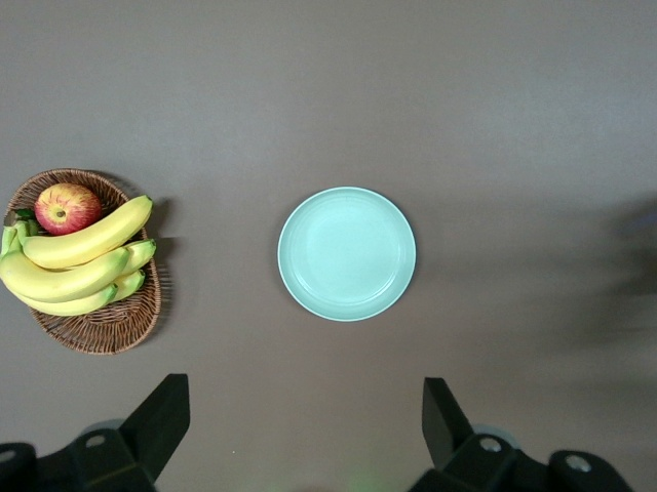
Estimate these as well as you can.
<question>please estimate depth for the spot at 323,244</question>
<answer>Roughly 593 millimeters</answer>
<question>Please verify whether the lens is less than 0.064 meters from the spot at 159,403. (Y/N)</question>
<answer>N</answer>
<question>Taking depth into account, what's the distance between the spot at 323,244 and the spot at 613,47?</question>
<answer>Roughly 481 millimeters</answer>
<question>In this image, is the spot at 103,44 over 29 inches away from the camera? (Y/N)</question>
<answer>N</answer>
